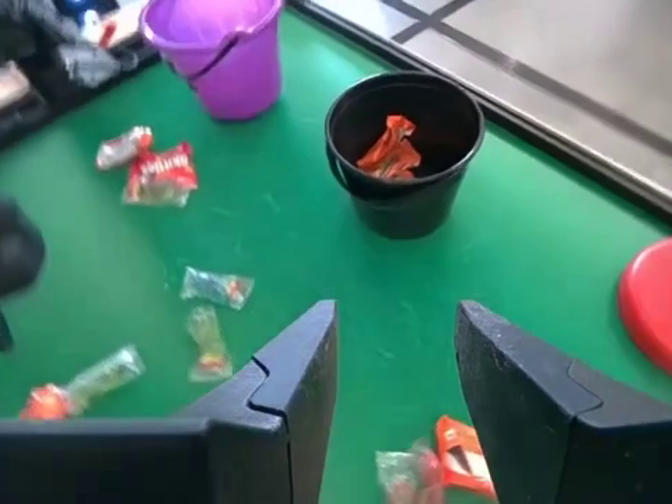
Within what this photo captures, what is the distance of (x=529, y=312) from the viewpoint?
426mm

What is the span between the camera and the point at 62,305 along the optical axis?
0.496m

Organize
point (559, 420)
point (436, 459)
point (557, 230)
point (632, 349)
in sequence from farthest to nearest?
point (557, 230) > point (632, 349) > point (436, 459) > point (559, 420)

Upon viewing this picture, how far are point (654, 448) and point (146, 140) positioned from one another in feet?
2.067

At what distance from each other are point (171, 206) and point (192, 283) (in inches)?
4.56

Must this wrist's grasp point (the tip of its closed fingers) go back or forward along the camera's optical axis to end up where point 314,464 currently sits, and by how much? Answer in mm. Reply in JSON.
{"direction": "back", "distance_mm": 30}

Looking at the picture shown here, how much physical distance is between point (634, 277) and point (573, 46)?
1.856 meters

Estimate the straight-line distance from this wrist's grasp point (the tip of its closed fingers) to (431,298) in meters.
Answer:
0.349

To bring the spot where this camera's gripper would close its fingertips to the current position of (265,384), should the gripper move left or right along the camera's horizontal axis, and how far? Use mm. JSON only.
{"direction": "left", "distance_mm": 28}

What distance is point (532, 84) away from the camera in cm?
177.2

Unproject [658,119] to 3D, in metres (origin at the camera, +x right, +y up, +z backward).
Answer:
(1.196, 0.490, -1.598)

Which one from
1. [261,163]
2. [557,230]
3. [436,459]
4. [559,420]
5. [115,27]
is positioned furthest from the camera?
[115,27]

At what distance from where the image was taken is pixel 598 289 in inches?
16.90

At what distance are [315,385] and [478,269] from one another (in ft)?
1.344

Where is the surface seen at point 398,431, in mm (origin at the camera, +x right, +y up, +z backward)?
(54, -154, -387)

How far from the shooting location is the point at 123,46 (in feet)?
2.329

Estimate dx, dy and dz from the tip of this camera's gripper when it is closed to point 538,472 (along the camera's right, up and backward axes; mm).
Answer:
(13, -15, 42)

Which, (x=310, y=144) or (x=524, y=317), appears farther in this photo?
(x=310, y=144)

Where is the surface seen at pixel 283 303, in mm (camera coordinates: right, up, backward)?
(-52, -51, -466)

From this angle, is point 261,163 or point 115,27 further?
point 115,27

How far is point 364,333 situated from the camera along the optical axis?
43.8cm

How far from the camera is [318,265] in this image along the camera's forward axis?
0.484 m

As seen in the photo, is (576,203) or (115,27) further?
(115,27)

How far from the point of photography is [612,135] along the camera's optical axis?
158.4cm

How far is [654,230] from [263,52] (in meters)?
0.472

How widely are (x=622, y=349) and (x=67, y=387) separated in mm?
517

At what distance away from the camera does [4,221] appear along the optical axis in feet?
0.949
